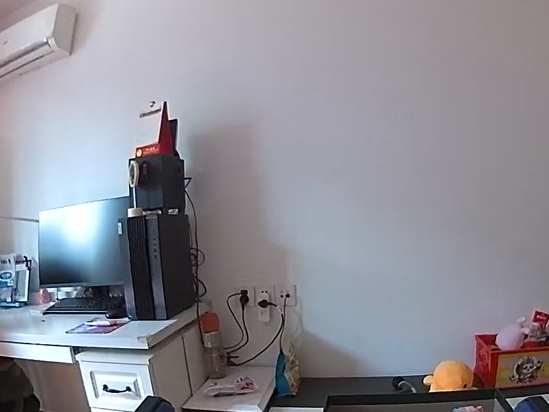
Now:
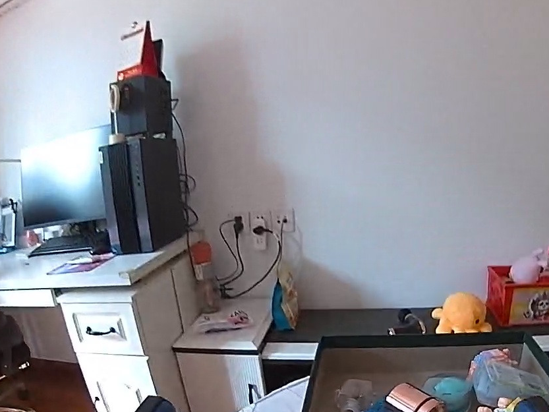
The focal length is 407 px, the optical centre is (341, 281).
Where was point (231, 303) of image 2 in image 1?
[236, 370]
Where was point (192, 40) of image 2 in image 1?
[203, 120]
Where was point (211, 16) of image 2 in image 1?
[222, 99]
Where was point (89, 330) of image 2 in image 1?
[105, 388]
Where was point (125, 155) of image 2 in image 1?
[143, 228]
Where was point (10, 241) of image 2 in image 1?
[22, 297]
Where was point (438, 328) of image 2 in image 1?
[429, 391]
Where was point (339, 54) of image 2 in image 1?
[339, 140]
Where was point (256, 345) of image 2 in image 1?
[261, 408]
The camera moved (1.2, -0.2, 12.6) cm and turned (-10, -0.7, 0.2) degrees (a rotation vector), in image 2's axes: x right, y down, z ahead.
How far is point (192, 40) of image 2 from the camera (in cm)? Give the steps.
Match in image 1: (203, 120)
Lens distortion: too large to triangulate
Estimated depth: about 129.9 cm
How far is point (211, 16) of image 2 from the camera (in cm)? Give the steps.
Match in image 1: (222, 99)
Lens distortion: too large to triangulate
Estimated depth: about 126.8 cm
